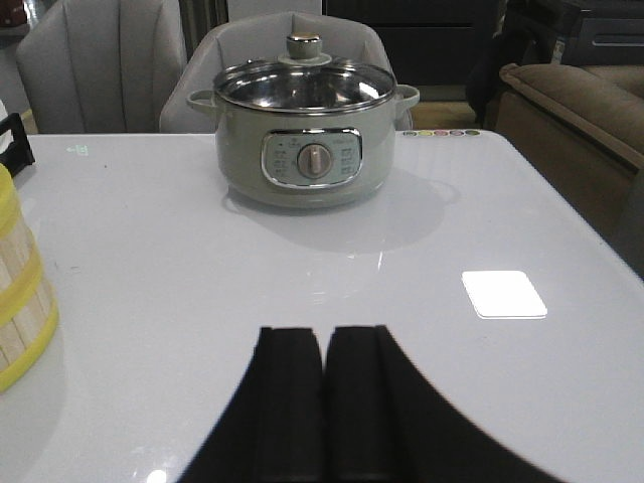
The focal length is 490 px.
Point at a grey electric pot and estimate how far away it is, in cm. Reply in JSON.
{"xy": [305, 120], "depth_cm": 56.3}
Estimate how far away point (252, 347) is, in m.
0.440
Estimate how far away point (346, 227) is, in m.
0.618
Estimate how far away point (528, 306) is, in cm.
49.7
